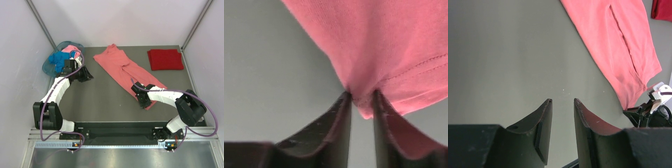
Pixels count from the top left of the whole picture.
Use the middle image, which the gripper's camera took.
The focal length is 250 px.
I'm wondering how far the fabric at (418,2) is from the spot at pixel (293,10). -> approx. 5.3 cm
From the spot at pixel (307,137), how far is the spot at pixel (234,123)? -> approx. 9.8 cm
What's the camera depth reading for the fabric at (418,2)? -> approx. 10.1 cm
Is the spot at pixel (393,29) out past 20 cm from the camera? -> no
How far into the scene is the spot at pixel (318,66), counting from the camera? -> approx. 13.5 cm
